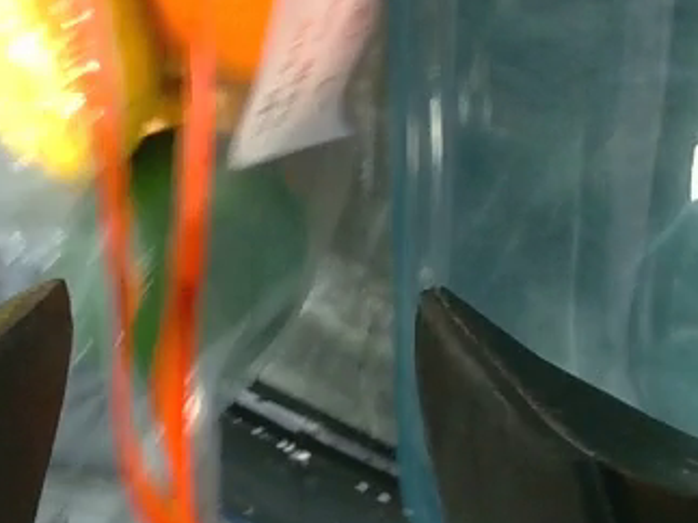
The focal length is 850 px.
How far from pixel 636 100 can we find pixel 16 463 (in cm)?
20.0

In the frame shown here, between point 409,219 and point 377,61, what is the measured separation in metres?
0.06

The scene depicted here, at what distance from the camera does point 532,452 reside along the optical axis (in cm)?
8.6

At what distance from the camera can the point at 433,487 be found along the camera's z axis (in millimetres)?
351

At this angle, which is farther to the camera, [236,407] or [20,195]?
[20,195]

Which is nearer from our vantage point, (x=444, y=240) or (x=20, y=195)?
(x=444, y=240)

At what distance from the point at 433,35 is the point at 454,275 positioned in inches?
3.36

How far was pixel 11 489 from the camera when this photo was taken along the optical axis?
116mm

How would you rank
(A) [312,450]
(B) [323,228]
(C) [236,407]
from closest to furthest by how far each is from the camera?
(B) [323,228] → (A) [312,450] → (C) [236,407]

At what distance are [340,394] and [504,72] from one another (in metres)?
0.16

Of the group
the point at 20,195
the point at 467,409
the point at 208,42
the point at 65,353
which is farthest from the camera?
the point at 20,195

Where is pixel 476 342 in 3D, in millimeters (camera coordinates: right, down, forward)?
(17, 11, 116)

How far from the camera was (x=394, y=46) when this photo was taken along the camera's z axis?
29.3cm

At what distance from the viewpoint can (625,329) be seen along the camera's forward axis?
27.8 centimetres

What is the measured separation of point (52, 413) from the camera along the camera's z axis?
0.14 meters

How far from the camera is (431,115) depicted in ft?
0.96

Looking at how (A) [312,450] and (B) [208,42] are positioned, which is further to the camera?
(A) [312,450]

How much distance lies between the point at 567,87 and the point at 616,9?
0.089 feet

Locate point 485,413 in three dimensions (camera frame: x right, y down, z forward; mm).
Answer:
(16, 18, 104)

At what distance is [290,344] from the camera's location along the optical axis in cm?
37.6

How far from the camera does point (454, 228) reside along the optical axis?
30.3 centimetres

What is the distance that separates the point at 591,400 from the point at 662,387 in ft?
0.64

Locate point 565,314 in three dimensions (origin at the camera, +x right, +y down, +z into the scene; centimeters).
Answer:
(7.0, 1.7, 28.9)
